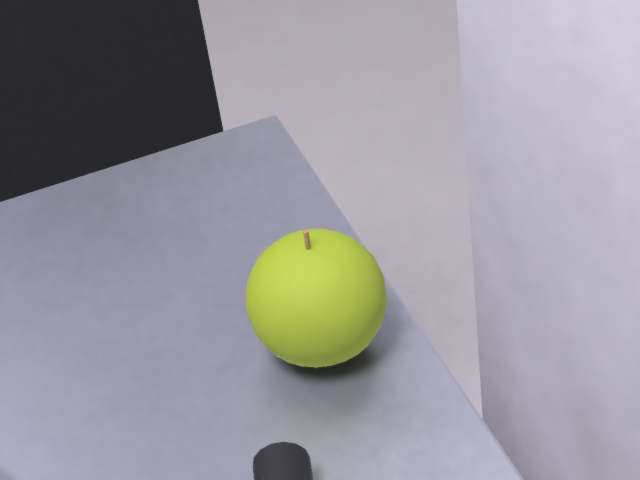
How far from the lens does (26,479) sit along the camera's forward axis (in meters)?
0.631

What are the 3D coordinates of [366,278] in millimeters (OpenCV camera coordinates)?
(21, 17, 636)

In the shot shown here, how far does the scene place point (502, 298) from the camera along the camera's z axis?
0.944 m

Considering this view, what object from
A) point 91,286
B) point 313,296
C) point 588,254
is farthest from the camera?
point 588,254

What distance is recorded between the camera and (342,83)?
7.721ft

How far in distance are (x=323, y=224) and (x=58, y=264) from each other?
0.142 m

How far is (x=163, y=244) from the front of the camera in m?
0.750

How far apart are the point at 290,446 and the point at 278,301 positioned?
0.069 metres

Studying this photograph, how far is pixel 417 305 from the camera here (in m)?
1.912

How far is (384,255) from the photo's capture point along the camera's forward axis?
2.001 m

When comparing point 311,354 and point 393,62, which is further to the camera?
point 393,62

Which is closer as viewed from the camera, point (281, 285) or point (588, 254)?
point (281, 285)

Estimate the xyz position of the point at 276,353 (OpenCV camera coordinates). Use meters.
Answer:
(-0.020, 0.052, 0.647)

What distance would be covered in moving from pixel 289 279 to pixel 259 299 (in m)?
0.018

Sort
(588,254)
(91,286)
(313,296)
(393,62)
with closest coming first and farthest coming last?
(313,296)
(91,286)
(588,254)
(393,62)

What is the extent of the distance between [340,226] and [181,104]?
341 mm

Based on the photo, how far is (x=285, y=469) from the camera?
0.584m

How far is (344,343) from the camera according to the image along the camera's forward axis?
63.4 centimetres

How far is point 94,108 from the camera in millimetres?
1026

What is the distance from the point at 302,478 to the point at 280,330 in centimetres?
7.6

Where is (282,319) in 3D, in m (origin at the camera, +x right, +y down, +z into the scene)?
(-0.017, 0.036, 0.629)

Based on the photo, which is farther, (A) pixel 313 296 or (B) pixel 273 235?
(B) pixel 273 235

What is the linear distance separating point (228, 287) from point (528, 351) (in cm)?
28.5
